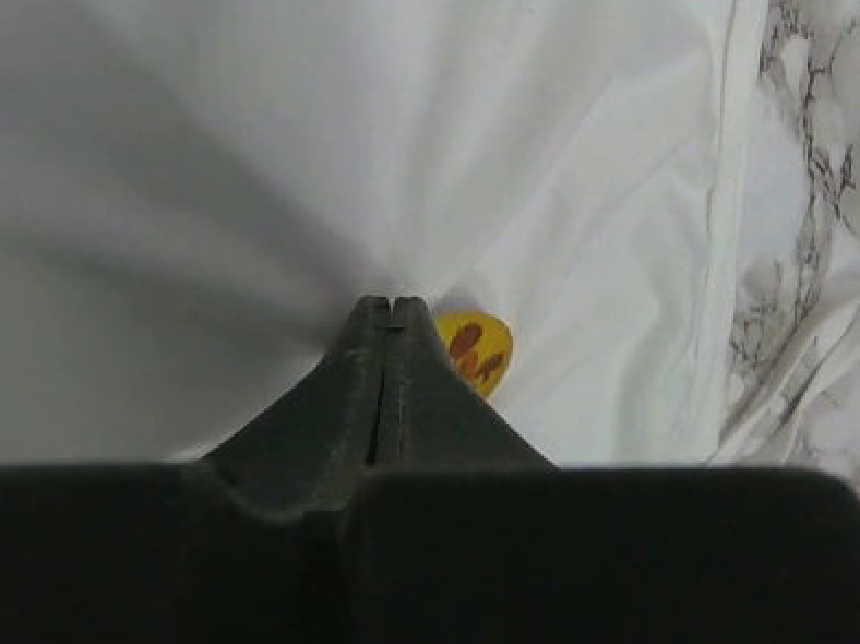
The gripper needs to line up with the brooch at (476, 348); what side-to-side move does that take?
Right 0.016 m
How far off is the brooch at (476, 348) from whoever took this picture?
Roughly 0.169 m
